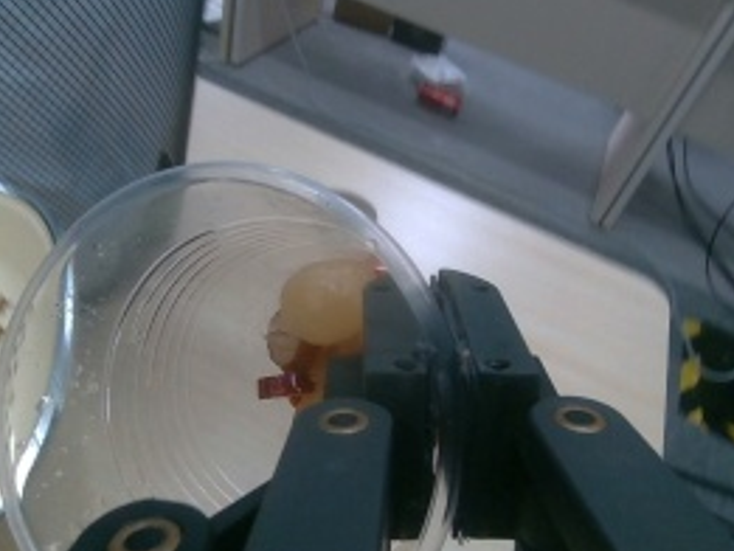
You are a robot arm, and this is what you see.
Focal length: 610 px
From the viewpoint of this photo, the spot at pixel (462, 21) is 148.9 centimeters away.
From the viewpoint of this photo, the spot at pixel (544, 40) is 143.6 centimeters away.
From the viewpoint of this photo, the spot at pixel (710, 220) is 181.7 centimeters away.
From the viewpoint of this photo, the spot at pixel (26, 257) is 20.6 centimeters away.
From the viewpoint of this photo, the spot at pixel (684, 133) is 143.2 centimeters away.
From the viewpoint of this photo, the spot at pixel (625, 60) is 138.7 centimeters away.
